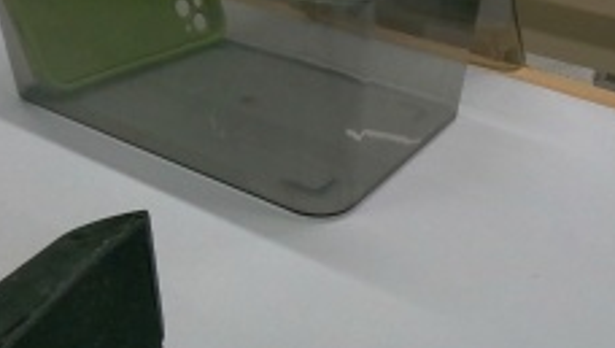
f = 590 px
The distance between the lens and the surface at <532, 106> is 16 inches.
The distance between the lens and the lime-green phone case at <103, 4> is 11 inches.
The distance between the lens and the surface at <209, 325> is 8 inches.
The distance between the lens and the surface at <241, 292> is 9 inches.
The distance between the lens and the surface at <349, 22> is 9 inches.
